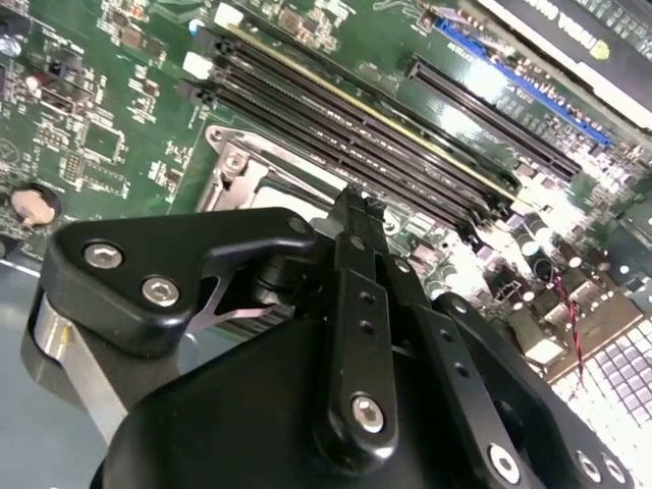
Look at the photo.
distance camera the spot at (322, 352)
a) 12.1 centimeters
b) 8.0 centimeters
b
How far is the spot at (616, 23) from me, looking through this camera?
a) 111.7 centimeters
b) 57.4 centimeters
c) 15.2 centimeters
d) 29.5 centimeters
c
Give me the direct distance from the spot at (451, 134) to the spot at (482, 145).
1.5 centimeters
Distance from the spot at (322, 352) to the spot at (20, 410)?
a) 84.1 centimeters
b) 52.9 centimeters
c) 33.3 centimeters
c
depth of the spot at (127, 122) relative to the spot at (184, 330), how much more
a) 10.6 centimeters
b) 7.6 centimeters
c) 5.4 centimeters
a
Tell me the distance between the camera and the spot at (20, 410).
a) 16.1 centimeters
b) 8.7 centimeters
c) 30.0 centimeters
c
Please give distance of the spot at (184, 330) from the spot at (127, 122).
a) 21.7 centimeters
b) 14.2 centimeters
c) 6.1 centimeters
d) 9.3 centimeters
b
